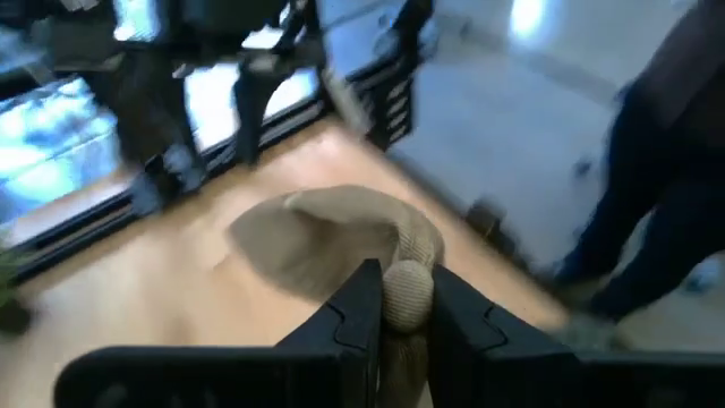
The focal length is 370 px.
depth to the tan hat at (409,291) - 8.4 centimetres
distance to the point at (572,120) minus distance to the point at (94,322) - 141.5 centimetres
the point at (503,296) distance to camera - 53.1 centimetres
